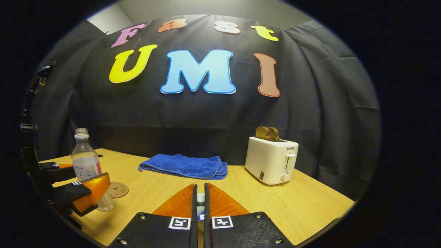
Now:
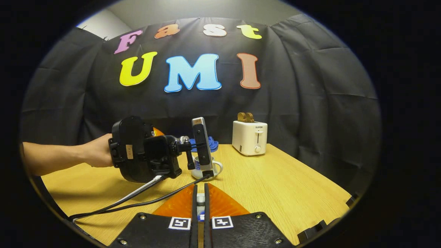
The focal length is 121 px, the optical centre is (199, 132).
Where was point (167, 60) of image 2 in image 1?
[168, 54]
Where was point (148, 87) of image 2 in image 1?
[140, 86]
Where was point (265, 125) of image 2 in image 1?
[296, 145]
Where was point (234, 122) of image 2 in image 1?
[251, 139]
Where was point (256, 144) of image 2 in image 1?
[284, 171]
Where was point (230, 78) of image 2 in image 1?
[246, 81]
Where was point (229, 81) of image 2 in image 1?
[244, 85]
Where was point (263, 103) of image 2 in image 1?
[282, 115]
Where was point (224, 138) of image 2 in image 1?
[235, 157]
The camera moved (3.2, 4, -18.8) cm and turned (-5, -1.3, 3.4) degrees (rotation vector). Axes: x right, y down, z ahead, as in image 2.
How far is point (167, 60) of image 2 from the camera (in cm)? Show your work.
In image 1: (168, 54)
Lens distortion: too large to triangulate
Depth ≈ 65.8 cm
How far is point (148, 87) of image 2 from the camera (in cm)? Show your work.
In image 1: (140, 86)
Lens distortion: too large to triangulate
Depth ≈ 69.0 cm
